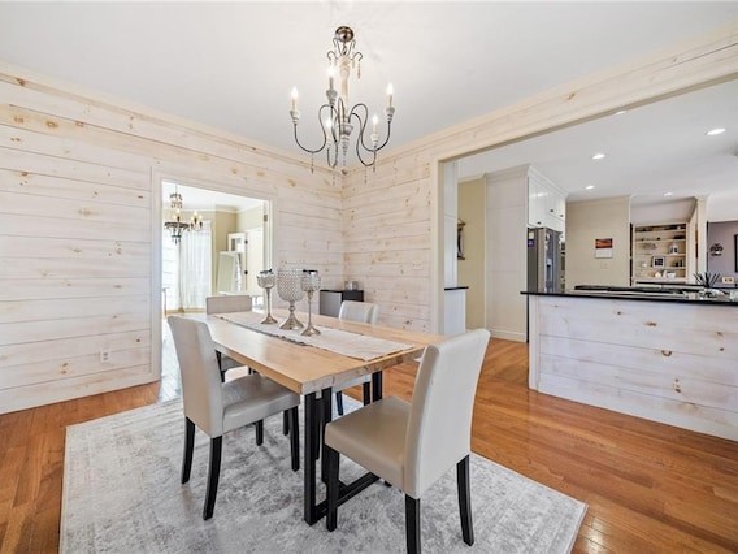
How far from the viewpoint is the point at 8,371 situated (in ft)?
8.09

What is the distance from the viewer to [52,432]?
2195 millimetres

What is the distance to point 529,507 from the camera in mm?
1486

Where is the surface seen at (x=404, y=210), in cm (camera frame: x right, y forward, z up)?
(42, 386, 78)

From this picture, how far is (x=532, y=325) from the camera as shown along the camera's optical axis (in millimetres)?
2921

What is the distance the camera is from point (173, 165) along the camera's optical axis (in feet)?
10.4

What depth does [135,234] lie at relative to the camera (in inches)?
117

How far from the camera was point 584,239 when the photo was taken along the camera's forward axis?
7134 mm

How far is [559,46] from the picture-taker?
2.12 m

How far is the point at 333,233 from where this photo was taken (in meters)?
4.54

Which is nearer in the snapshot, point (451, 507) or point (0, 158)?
point (451, 507)

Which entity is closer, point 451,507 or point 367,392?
point 451,507

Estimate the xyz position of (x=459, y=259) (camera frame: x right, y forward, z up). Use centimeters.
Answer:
(148, 540, 29)

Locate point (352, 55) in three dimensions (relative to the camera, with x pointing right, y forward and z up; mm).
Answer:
(-105, 2198, 1469)

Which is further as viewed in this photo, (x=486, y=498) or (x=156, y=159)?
(x=156, y=159)

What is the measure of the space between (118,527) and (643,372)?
317cm

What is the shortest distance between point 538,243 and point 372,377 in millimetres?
3911

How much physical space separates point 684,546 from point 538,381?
5.22 feet

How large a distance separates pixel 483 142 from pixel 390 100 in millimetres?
1697

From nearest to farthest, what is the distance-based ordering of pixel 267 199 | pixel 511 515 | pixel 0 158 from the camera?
pixel 511 515 < pixel 0 158 < pixel 267 199

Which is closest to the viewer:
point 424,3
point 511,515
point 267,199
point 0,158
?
point 511,515

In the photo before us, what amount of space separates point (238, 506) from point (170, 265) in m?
7.40

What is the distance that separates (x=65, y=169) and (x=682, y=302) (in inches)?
182
